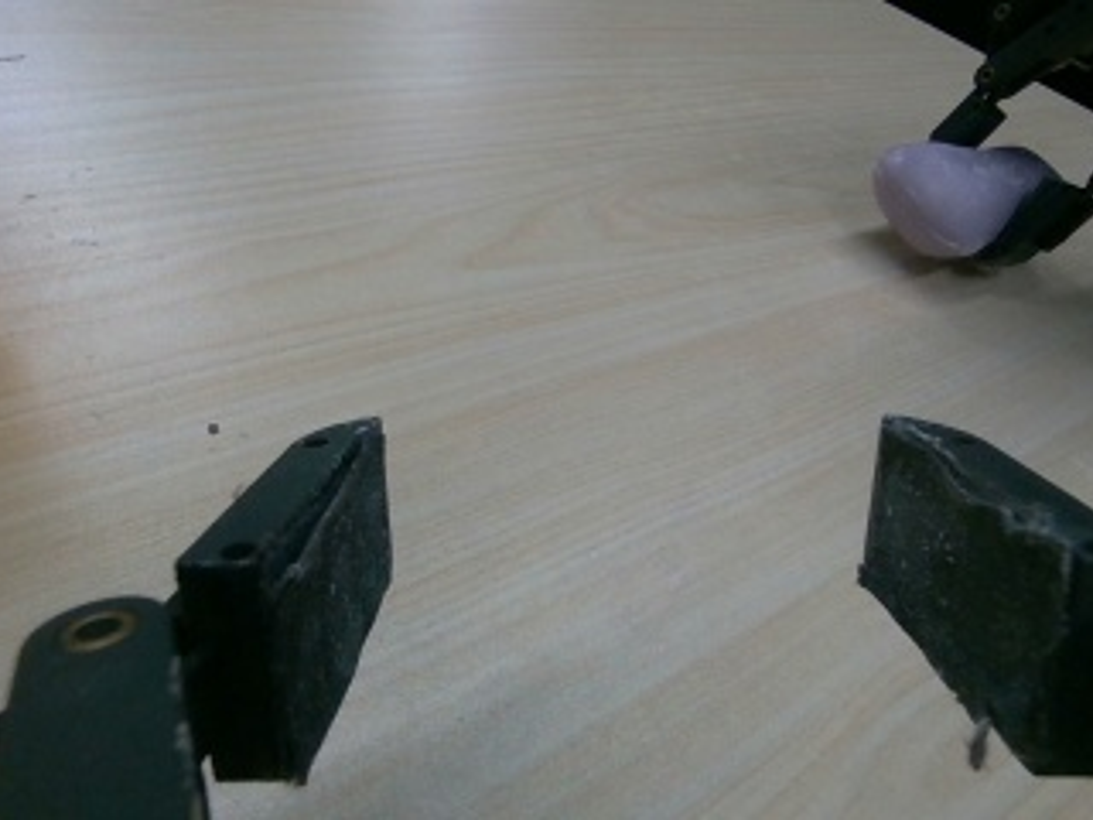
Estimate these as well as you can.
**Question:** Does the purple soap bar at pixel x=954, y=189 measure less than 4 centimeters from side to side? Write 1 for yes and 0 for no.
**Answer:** 0

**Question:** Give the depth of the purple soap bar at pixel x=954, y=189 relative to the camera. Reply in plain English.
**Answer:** I'd say 27.3 centimeters.

